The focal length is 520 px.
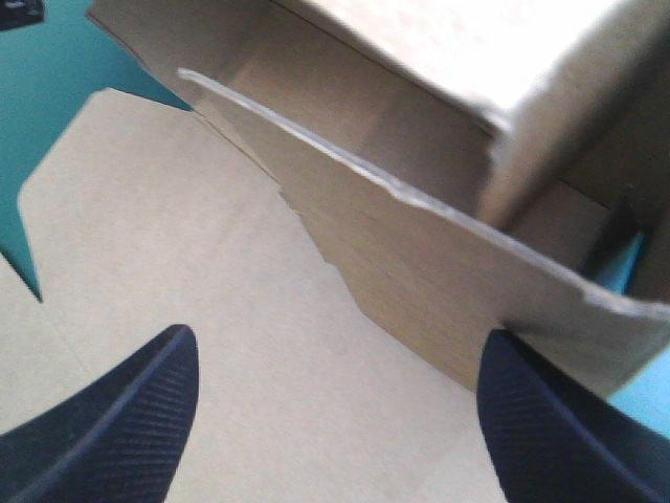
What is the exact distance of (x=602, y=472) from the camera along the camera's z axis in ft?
0.233

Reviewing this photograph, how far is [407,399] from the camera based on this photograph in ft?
0.853

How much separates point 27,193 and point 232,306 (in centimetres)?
21.3

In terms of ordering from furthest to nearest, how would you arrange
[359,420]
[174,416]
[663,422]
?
[359,420] → [663,422] → [174,416]

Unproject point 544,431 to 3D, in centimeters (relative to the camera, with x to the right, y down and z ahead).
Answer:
(3.6, 3.5, 8.9)

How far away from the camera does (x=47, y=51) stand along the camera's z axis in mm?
440

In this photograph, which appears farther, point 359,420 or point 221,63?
point 221,63

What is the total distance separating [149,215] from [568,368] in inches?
11.82

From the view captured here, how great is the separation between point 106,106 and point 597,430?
15.83 inches

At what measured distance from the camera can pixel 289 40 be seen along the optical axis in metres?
0.340

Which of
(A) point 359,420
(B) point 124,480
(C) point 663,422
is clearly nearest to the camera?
(B) point 124,480

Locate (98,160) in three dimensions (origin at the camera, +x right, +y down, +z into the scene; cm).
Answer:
(-17.4, -4.9, 38.6)

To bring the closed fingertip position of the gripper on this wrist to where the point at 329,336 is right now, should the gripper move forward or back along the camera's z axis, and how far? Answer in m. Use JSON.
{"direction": "forward", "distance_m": 0.158}

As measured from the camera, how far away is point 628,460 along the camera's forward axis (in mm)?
71

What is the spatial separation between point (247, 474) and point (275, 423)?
0.031m

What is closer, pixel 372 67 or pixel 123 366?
pixel 123 366

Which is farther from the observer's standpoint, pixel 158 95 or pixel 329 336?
pixel 158 95

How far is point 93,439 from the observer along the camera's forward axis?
0.073 metres

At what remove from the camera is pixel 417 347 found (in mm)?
236

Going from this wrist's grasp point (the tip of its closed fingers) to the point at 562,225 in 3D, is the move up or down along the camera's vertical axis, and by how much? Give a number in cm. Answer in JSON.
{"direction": "up", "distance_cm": 3.3}

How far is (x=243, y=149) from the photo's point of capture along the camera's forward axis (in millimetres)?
331

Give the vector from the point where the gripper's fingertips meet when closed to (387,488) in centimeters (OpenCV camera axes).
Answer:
(2.5, 9.5, 13.2)

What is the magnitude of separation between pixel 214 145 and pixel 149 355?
0.856 feet

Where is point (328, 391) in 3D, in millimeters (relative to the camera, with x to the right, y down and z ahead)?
(-3, 87, 275)

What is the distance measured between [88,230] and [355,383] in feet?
0.740

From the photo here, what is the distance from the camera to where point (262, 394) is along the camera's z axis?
290 millimetres

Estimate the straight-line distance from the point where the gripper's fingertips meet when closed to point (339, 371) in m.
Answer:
0.158
